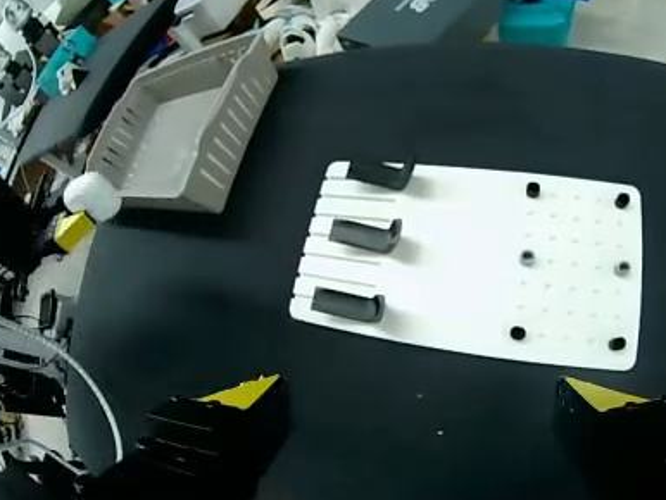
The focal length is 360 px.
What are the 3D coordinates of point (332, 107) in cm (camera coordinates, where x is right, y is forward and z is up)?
(-0.7, 40.9, 16.7)

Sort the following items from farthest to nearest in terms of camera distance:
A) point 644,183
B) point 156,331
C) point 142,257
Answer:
point 142,257 > point 156,331 > point 644,183

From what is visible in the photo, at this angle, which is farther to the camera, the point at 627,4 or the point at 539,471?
the point at 627,4

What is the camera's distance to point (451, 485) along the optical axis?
0.773 ft

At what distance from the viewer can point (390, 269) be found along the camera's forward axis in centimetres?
30.5

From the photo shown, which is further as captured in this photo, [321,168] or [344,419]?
[321,168]

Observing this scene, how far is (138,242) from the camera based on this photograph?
1.640 ft

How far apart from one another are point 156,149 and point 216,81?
15.5 centimetres

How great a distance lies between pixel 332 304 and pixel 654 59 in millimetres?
1681

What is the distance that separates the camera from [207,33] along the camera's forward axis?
4.611 ft

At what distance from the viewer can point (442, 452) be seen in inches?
9.75

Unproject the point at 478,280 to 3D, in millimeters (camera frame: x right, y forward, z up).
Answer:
(114, 269, -24)

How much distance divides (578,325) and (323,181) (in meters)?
0.27

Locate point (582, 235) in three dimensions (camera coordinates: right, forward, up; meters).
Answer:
(0.197, 0.241, 0.012)

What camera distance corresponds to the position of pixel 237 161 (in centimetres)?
44.0

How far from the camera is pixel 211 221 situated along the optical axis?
17.07 inches

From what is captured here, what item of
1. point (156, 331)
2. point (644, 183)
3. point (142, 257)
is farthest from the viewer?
point (142, 257)

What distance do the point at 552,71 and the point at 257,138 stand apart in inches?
14.17

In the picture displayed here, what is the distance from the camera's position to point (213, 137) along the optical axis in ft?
1.27

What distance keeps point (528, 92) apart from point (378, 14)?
45.9 cm

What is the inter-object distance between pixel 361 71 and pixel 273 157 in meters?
0.15

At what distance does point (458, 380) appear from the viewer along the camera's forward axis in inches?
10.23

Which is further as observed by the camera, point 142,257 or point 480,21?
point 480,21
